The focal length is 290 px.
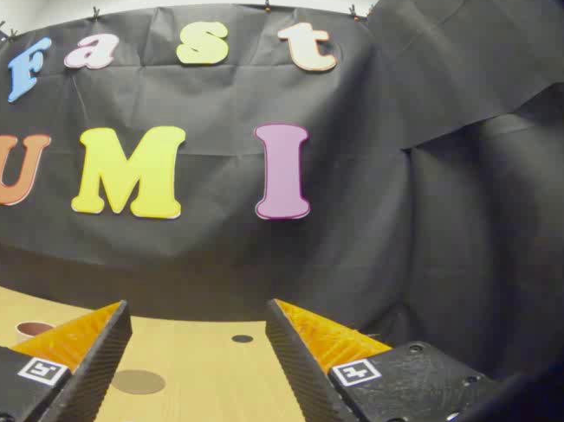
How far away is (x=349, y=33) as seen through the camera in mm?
959

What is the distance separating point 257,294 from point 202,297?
15.4 cm

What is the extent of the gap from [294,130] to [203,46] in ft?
1.741

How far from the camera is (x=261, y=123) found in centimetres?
79.8

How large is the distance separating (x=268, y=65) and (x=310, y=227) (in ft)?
2.172

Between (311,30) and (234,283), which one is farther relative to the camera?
(311,30)

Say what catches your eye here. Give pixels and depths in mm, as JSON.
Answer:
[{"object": "round brown coaster", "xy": [137, 381], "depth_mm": 342}]

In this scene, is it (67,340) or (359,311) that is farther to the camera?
(359,311)

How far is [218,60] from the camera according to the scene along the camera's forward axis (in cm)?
84.3

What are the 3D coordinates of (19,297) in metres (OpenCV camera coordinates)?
(-0.766, 0.353, 0.523)

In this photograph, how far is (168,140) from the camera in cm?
74.0

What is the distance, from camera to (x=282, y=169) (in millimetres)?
761

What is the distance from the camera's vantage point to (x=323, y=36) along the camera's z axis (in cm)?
93.5

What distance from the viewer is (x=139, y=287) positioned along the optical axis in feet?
2.186

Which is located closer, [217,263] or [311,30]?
[217,263]

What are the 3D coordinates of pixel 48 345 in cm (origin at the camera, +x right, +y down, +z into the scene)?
(-8.9, 7.1, 7.1)

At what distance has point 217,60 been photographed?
0.842m

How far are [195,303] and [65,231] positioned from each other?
17.90 inches
